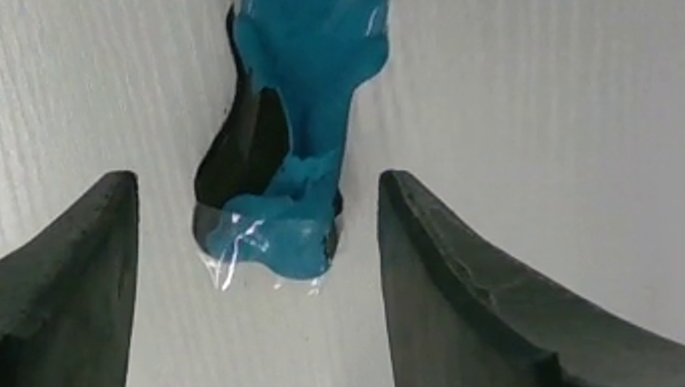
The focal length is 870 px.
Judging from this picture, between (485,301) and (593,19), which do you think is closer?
(485,301)

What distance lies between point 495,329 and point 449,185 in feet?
0.490

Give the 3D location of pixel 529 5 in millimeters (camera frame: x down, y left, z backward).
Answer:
(-47, -46, -216)

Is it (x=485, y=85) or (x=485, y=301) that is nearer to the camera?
(x=485, y=301)

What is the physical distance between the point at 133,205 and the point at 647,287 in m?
0.173

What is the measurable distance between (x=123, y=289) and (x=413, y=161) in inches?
4.54

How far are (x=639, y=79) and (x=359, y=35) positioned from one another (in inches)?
3.27

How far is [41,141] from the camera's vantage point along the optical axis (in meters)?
0.210

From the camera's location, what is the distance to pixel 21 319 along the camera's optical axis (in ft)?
0.272

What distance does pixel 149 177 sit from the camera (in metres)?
0.219

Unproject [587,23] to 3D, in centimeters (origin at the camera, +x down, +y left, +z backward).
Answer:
(-4.3, -6.1, -22.1)

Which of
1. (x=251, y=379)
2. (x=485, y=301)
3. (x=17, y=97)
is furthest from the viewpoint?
(x=251, y=379)

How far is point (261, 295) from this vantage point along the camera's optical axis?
23.8 cm

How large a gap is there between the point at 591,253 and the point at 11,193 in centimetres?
15.7

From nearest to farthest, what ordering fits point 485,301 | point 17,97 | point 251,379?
point 485,301 → point 17,97 → point 251,379

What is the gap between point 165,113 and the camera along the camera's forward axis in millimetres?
212

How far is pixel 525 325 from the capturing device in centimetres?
8.7

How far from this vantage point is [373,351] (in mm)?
251

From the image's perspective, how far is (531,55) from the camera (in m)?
0.222

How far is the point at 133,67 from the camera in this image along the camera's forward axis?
0.676 ft

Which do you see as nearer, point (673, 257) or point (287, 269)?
point (287, 269)

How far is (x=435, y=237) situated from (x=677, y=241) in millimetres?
161

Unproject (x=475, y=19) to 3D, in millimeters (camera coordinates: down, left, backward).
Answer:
(-44, -33, -215)
